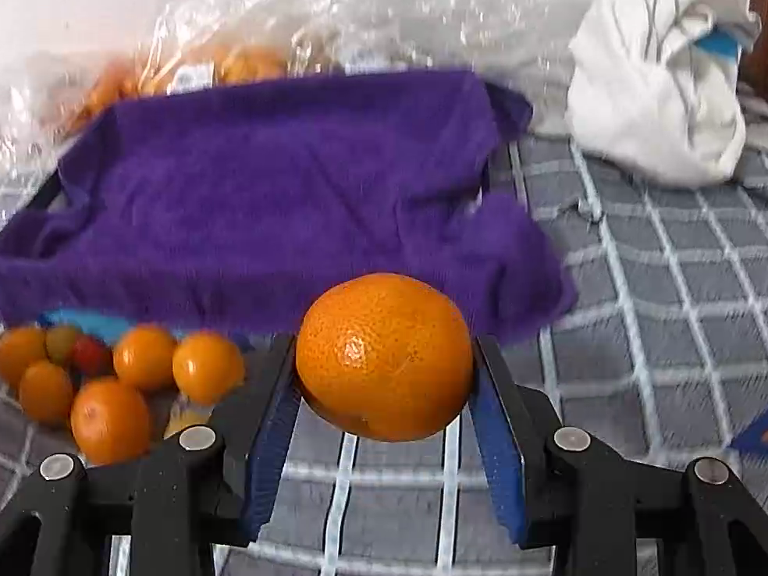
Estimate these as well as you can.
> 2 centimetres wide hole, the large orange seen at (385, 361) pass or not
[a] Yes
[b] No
b
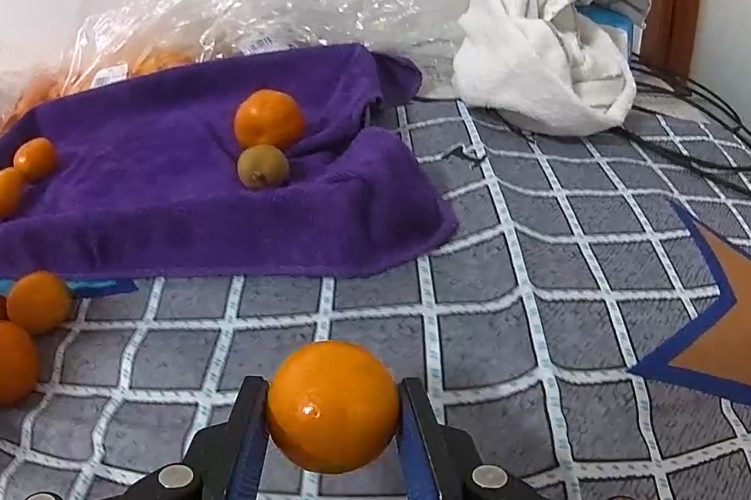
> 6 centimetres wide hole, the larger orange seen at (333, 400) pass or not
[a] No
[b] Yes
b
